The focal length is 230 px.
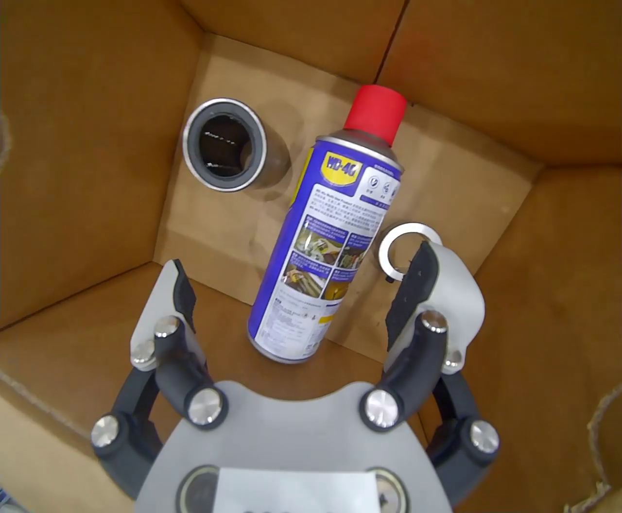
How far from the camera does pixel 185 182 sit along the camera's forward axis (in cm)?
21.0

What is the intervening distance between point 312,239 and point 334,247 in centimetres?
1.4

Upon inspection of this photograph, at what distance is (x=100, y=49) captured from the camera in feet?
0.367

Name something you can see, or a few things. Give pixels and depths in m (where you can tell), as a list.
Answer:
- box floor (218, 232): 0.220 m
- red cap (376, 115): 0.136 m
- flat metal ring (385, 247)
- metal cylinder sleeve (225, 145): 0.155 m

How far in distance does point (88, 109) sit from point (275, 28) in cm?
12.1

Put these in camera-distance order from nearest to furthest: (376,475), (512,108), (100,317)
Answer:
(376,475) < (512,108) < (100,317)

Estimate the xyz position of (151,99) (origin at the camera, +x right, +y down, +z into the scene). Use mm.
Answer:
(-108, -103, 158)

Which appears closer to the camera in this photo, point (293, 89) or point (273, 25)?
point (273, 25)

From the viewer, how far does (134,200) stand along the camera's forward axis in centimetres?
18.3

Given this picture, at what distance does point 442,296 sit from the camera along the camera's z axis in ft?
0.244

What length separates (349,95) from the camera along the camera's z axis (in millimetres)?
173

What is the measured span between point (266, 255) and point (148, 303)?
13.1cm

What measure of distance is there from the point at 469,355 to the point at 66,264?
297 mm

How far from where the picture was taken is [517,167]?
0.555 feet

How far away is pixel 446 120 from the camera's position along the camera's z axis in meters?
0.164

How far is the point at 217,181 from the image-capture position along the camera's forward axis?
134 mm

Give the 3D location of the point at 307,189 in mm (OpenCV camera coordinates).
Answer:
(2, -34, 142)

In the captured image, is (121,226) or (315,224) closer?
(315,224)
